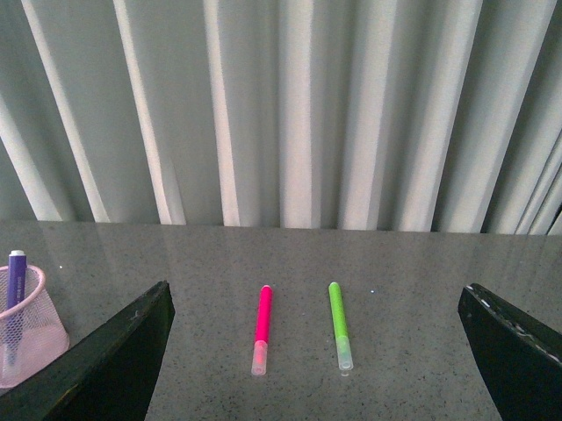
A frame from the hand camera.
> left/right + up/down from the gripper axis to the pink pen
(in cm) No need to be exact. Use a full sentence.
For the TCP to aim directly at the pink pen, the required in-plane correction is 3 cm to the left and 26 cm down.
